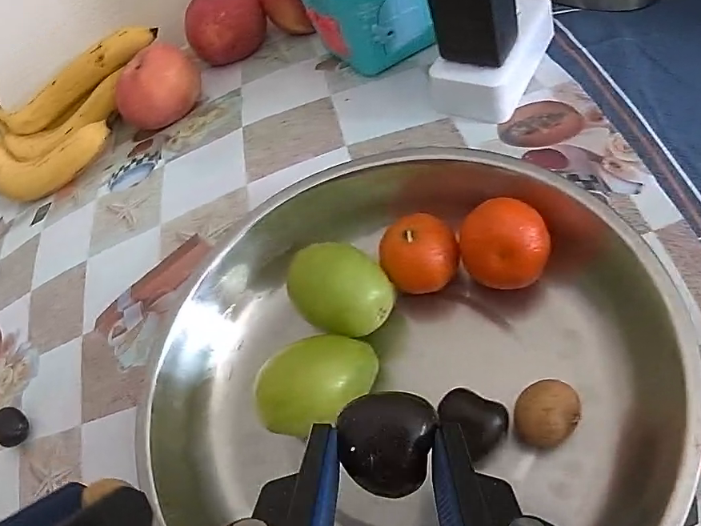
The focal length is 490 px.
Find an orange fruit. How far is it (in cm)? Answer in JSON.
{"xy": [503, 237], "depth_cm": 19.4}
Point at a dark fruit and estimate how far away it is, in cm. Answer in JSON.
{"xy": [388, 428], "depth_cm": 11.6}
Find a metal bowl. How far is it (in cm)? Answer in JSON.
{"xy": [606, 323], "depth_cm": 19.2}
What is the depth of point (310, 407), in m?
0.19
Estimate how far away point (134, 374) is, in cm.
25.2
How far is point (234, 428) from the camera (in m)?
0.22
